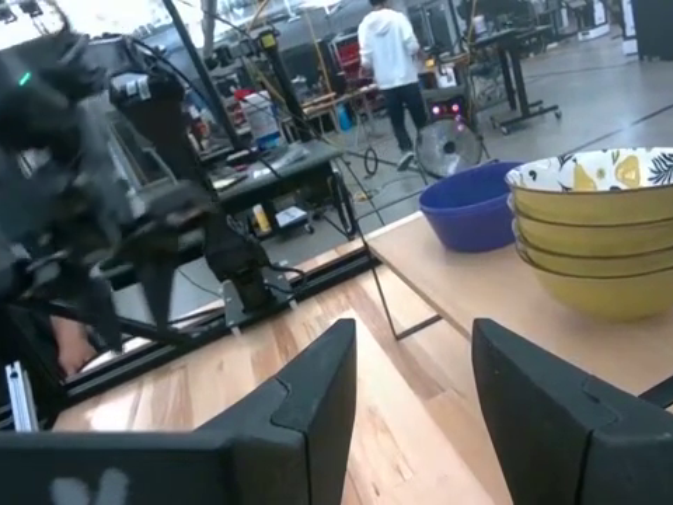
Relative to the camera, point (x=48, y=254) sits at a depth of 37.0 centimeters.
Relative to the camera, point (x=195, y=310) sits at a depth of 91.6 centimeters.
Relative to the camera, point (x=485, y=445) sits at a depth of 39.6 centimeters.
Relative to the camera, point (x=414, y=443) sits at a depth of 43.0 centimeters.
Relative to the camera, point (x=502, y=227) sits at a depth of 40.2 centimeters.
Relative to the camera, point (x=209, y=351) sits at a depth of 76.8 centimeters.
